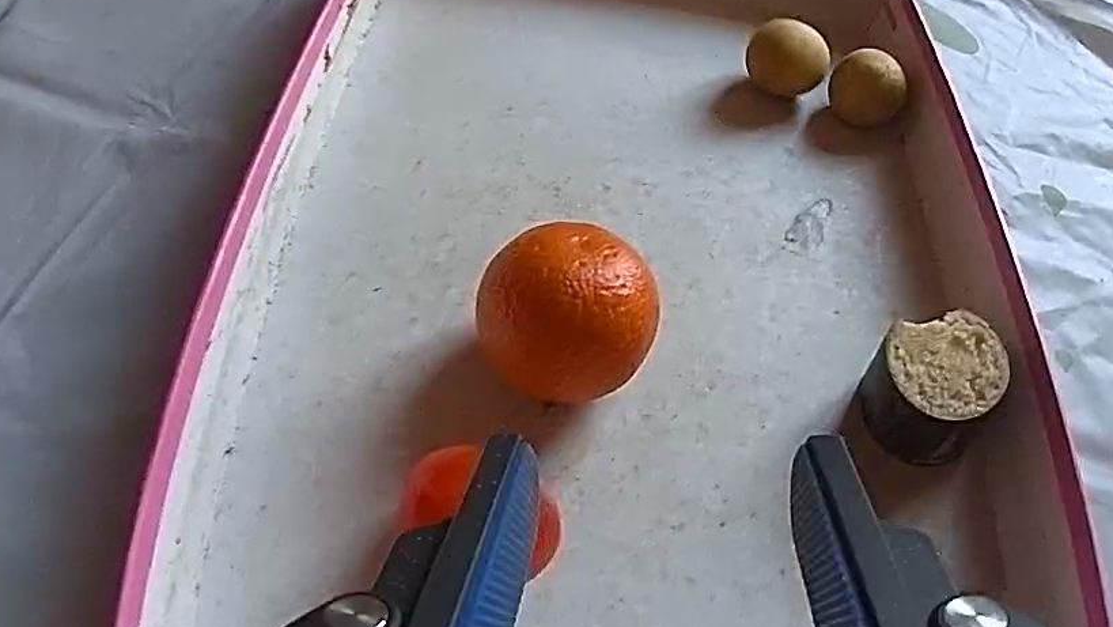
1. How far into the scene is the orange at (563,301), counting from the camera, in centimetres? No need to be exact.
Around 16 centimetres.
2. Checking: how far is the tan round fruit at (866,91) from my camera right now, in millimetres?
Around 264 millimetres.
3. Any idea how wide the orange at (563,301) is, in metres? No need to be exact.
Around 0.04 metres.
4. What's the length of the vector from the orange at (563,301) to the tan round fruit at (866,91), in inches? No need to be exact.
Around 6 inches.
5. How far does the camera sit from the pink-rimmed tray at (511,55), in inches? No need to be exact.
Around 10 inches.
